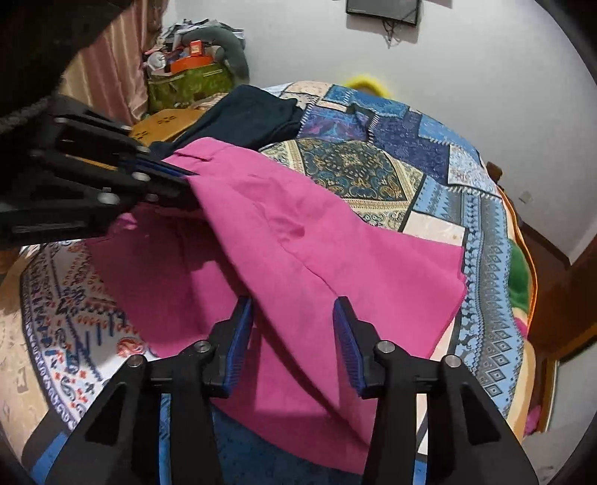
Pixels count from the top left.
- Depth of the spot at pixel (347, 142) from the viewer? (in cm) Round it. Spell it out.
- thirty-nine centimetres
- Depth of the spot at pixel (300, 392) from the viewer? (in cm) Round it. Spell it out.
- eleven centimetres
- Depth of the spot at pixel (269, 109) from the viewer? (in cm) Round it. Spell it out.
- forty-three centimetres
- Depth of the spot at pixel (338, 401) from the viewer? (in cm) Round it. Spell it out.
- ten centimetres
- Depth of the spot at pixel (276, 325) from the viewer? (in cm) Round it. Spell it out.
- eleven centimetres
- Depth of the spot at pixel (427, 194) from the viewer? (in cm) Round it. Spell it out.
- thirty-three centimetres
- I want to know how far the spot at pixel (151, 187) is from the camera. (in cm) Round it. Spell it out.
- ten centimetres
